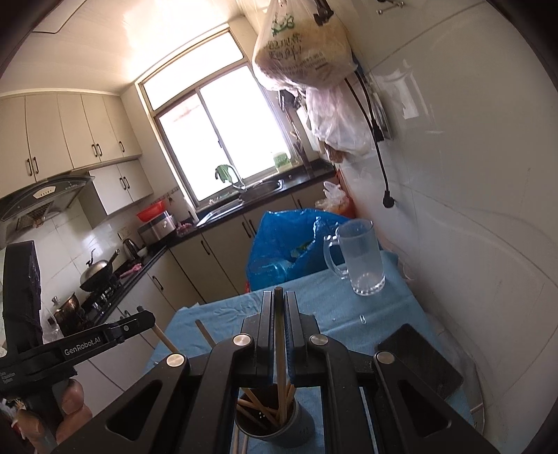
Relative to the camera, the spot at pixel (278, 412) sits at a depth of 21.1 cm.
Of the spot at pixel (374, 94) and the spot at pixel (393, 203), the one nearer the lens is the spot at pixel (374, 94).
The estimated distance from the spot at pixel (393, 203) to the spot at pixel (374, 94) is 32.1 cm.
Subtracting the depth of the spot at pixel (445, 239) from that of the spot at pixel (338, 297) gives 12.2 cm.
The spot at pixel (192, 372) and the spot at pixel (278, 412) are 23.1 cm apart.
